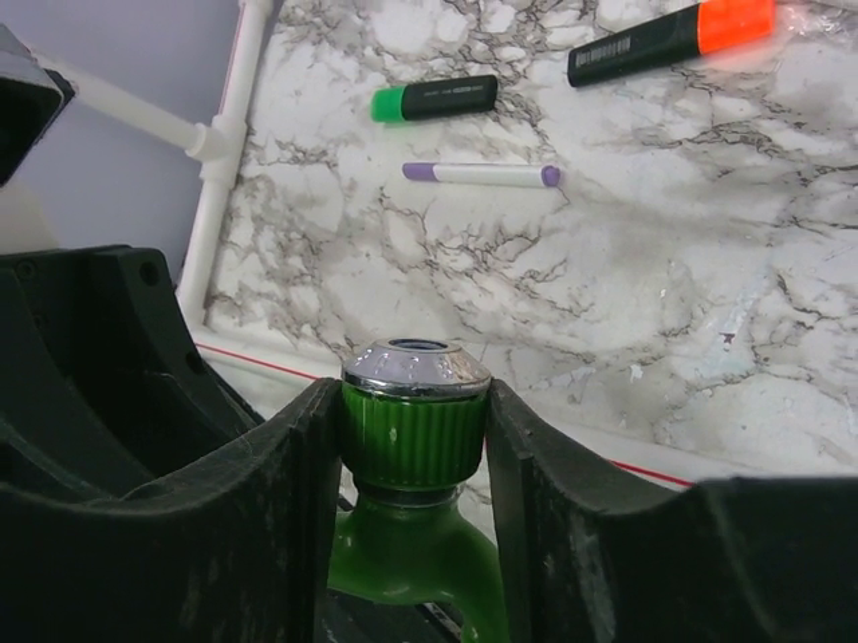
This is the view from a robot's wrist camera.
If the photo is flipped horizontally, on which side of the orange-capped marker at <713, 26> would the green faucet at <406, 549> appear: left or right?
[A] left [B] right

B

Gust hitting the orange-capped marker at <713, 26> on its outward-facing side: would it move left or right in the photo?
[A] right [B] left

B

